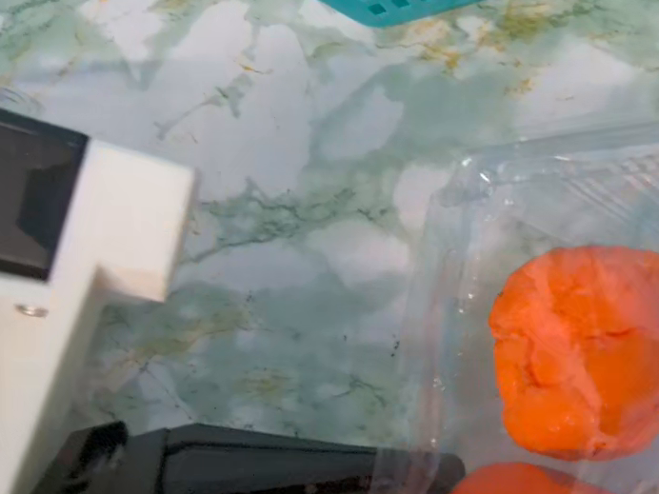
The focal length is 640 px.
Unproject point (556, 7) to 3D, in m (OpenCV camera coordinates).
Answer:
(0.096, -0.099, 0.274)

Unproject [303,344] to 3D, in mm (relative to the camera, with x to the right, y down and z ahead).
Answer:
(-8, 38, 288)

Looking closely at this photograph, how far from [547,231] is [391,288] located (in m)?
0.07

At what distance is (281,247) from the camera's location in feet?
1.01

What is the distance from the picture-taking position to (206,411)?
0.30 m

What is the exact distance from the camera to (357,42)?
1.055 ft

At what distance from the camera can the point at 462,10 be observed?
11.71 inches

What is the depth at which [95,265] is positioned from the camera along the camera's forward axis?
0.567 ft

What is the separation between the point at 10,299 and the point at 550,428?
0.13 meters

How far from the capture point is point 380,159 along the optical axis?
0.30 m

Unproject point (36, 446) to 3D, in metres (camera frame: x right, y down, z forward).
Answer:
(-0.062, 0.044, 0.182)

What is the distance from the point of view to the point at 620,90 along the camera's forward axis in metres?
0.25

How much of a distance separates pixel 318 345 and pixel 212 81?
0.456 feet

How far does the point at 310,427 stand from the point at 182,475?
9.6 centimetres

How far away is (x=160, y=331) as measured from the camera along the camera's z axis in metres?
0.33

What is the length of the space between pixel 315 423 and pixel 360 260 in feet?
0.21

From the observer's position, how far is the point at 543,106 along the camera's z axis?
263mm

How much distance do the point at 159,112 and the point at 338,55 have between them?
0.305 ft
